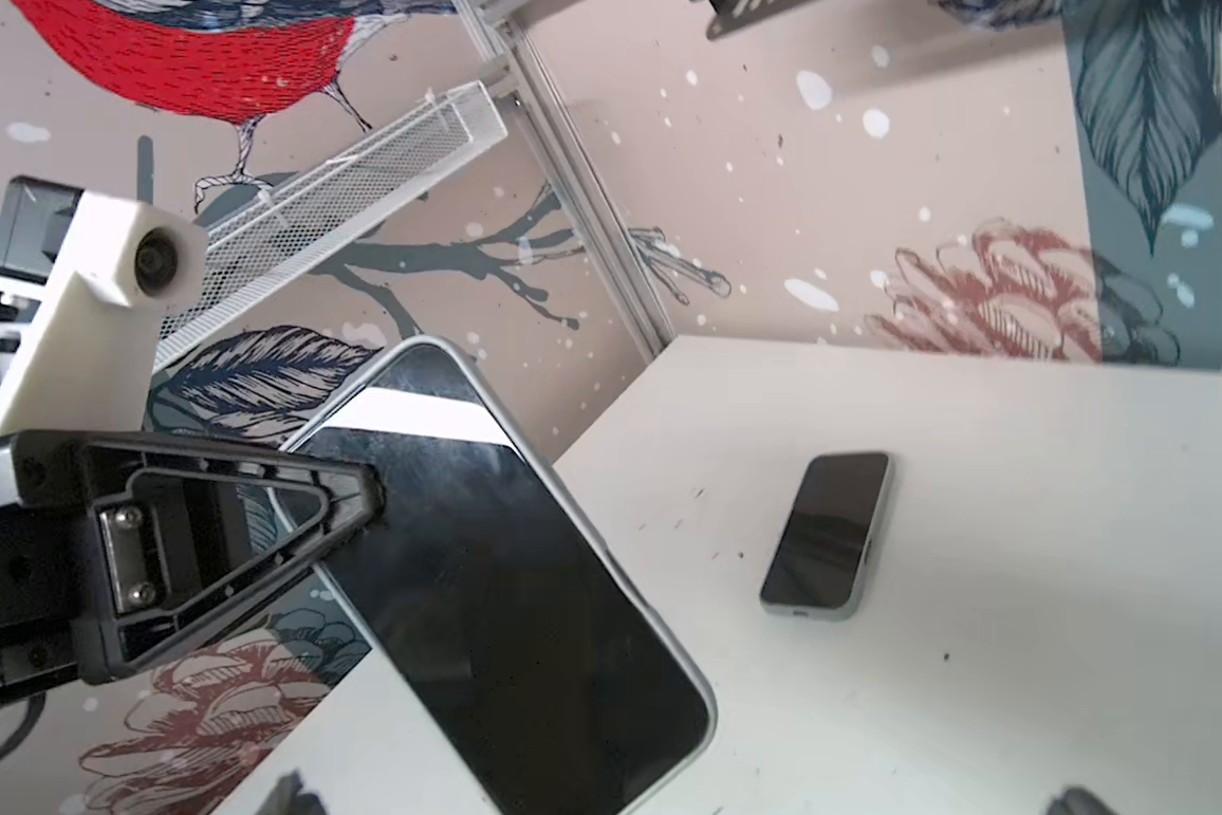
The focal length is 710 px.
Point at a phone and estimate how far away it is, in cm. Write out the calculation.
Location: (832, 522)
Edge pixels: (787, 521), (870, 542)
Apparent size = √((870 - 787)² + (542 - 521)²) = 86 px
True size ≈ 6.8 cm
Depth = focal length · true size / apparent size = 710 · 6.8 / 86 = 56.1 cm
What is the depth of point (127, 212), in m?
0.220
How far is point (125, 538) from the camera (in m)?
0.205
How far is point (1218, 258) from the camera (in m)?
0.480
